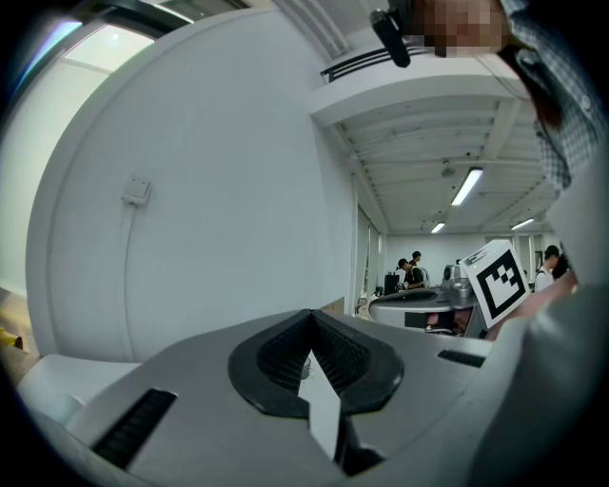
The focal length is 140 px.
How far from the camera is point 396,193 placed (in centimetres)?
265.0

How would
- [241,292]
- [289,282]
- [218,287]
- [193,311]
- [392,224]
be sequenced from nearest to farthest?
1. [193,311]
2. [218,287]
3. [241,292]
4. [289,282]
5. [392,224]

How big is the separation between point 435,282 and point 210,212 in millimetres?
6179

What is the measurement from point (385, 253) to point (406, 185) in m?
3.270

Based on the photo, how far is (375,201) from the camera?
112.06 inches

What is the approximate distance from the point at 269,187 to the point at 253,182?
0.337 ft

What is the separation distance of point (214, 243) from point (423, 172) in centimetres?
285.3

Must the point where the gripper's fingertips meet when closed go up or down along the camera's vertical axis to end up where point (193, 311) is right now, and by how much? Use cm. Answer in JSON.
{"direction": "down", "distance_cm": 19.4}

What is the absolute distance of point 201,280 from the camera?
1.459ft

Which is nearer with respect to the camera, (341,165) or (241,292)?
(241,292)

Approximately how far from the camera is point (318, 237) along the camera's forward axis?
3.671 feet

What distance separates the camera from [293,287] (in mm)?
867

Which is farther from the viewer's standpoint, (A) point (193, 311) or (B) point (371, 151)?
(B) point (371, 151)

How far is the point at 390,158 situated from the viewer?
1.730 meters

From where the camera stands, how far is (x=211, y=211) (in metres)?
0.481

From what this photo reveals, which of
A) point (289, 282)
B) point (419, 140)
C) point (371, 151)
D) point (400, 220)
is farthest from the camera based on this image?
point (400, 220)

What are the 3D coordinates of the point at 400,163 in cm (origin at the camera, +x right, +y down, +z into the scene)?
(138.0, -119.5, 177.0)

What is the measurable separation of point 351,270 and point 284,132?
163.5cm

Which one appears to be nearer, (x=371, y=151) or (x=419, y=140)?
(x=419, y=140)

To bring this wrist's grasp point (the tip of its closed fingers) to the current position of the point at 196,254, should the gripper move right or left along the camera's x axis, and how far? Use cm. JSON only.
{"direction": "left", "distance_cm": 40.3}

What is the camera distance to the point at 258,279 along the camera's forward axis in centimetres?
65.7

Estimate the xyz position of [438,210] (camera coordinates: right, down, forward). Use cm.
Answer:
(337.0, -83.3, 291.5)

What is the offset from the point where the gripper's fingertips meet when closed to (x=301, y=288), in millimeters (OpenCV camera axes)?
(-51, 252, 816)

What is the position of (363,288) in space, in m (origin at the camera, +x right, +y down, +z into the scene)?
(1.476, 1.208, 3.538)

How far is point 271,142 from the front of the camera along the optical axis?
710 mm

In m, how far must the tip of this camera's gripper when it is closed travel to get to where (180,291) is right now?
0.529

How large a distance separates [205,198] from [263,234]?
1.013 feet
